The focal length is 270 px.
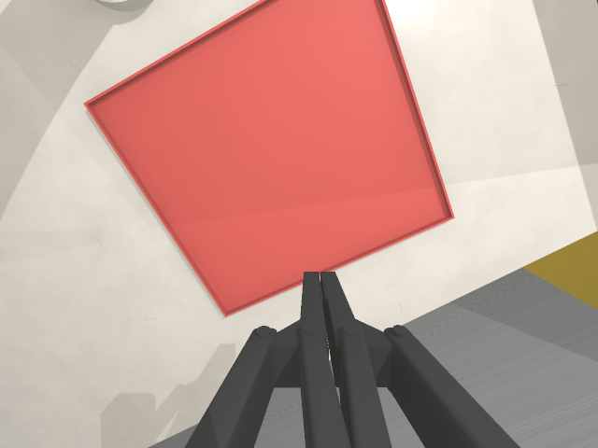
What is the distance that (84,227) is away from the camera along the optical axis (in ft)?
1.00

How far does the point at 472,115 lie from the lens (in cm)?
27.4

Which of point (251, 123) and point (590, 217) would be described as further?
point (590, 217)

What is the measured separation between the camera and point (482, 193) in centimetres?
29.8

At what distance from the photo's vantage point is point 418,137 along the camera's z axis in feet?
0.91

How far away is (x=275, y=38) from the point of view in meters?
0.25

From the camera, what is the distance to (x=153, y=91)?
0.26 metres

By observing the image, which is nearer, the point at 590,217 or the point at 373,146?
the point at 373,146

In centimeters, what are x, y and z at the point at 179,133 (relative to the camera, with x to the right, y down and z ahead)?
(-12.1, -9.2, 27.4)

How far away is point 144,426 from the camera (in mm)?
396

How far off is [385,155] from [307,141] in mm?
83

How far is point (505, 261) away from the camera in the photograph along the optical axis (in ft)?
1.06

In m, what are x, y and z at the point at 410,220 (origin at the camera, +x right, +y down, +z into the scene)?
(0.126, -0.004, 0.304)

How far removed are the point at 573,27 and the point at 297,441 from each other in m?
0.77

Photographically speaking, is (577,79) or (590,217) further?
(590,217)

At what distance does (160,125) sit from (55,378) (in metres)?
0.38

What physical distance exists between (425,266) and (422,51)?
0.23 metres
